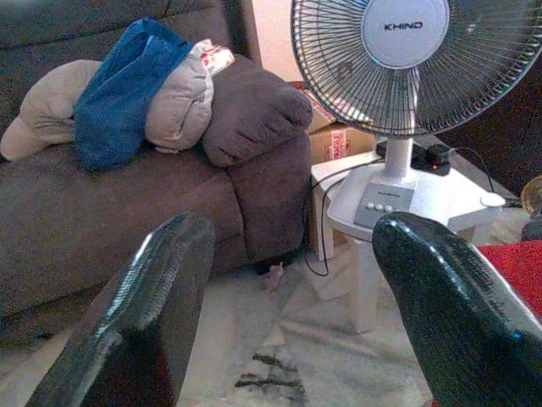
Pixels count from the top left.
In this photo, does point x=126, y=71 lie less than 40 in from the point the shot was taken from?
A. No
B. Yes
B. Yes
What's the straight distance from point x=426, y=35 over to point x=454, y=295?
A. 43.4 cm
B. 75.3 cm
A. 43.4 cm
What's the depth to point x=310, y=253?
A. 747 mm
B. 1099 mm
B. 1099 mm
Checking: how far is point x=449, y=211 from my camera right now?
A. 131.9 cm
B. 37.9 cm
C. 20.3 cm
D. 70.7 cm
D. 70.7 cm
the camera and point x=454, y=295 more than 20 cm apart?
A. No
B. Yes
A. No
